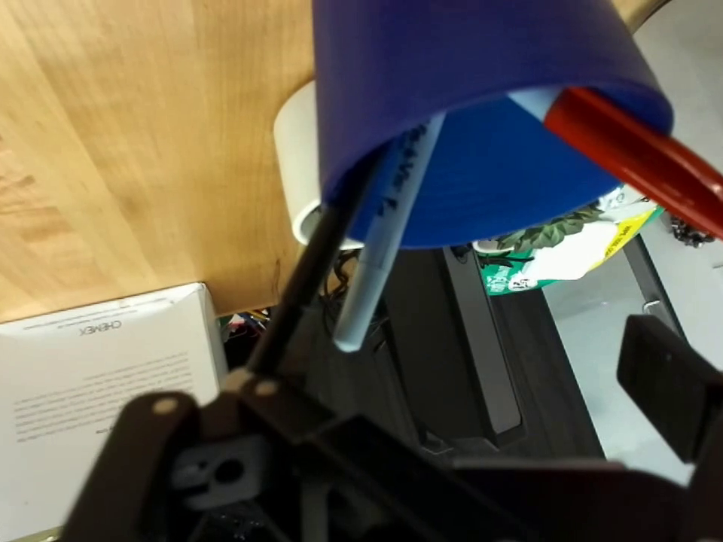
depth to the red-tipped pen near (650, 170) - 11.5 cm
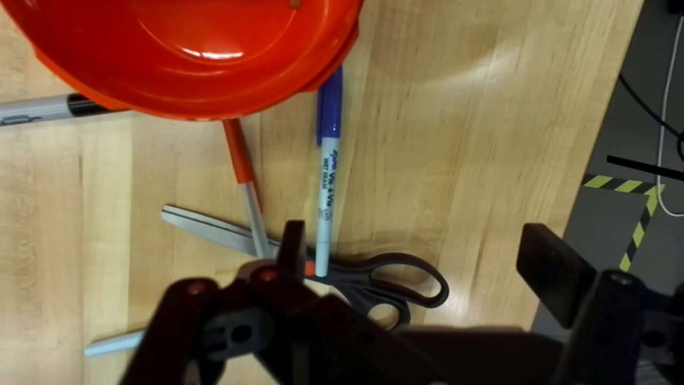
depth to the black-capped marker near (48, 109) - 20.6 cm
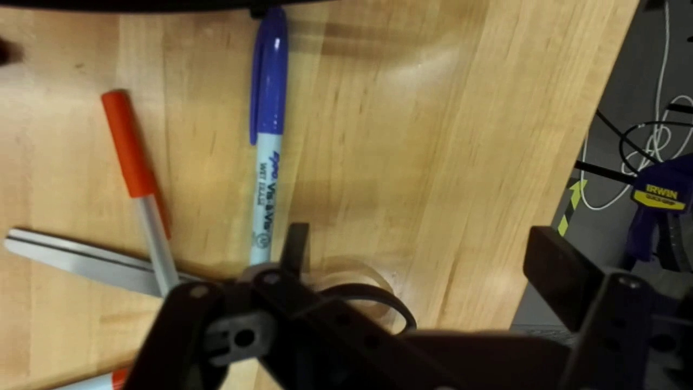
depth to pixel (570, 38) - 22.0 cm
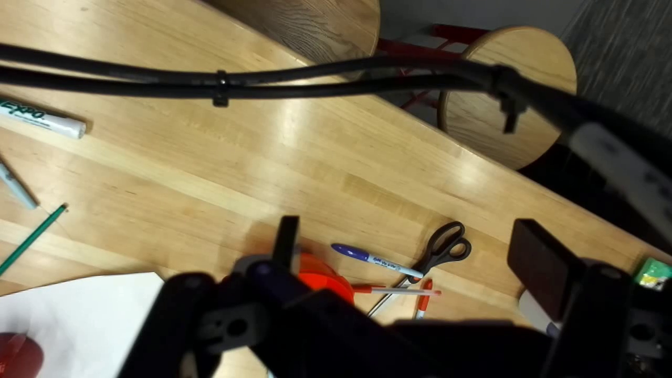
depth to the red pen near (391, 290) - 56.6 cm
